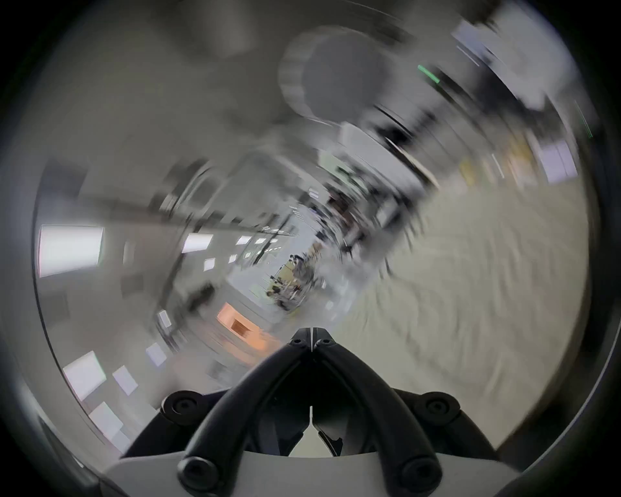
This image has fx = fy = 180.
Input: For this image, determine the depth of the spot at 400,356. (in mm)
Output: 505
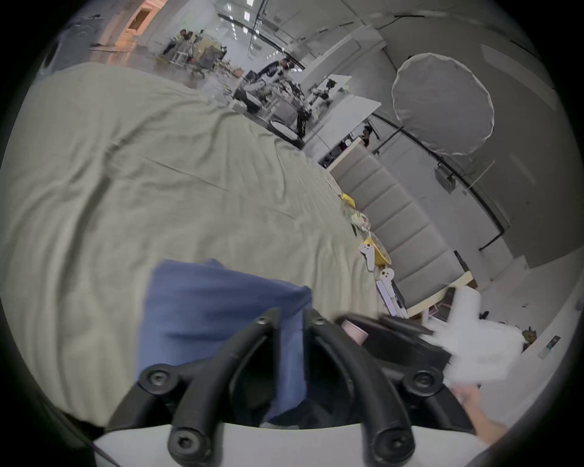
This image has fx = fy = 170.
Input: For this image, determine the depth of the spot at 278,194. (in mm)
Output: 470
